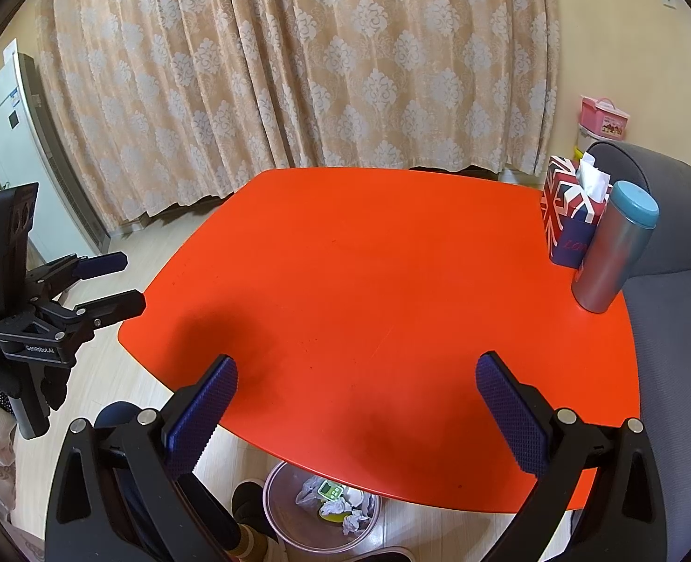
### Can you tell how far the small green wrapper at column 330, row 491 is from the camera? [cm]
It's 49.5 cm away.

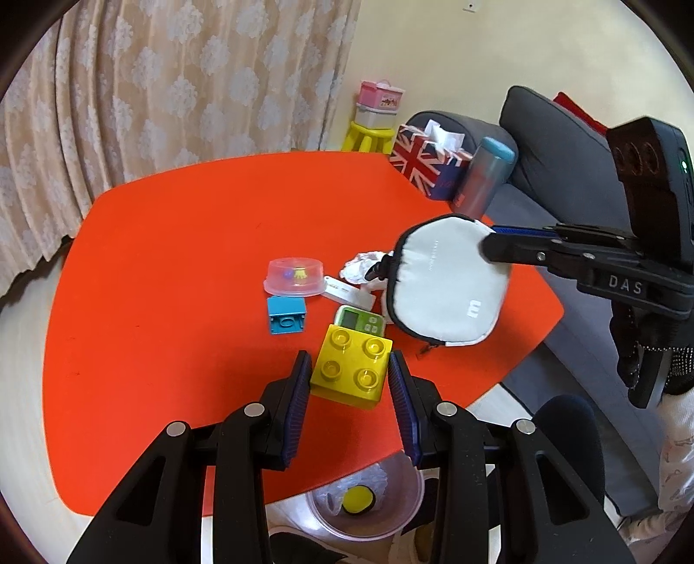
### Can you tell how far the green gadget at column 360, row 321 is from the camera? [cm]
It's 25.3 cm away.

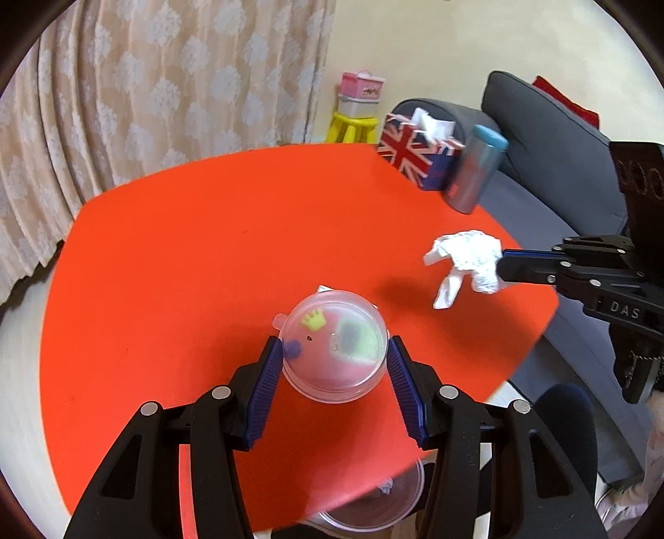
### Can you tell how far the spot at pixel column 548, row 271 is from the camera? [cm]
It's 11.6 cm away.

